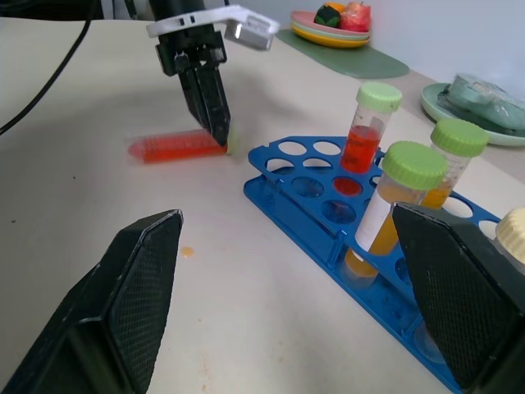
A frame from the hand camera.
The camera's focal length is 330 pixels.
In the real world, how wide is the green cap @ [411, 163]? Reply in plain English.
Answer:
The green cap @ [411, 163] has a width of 33 mm.
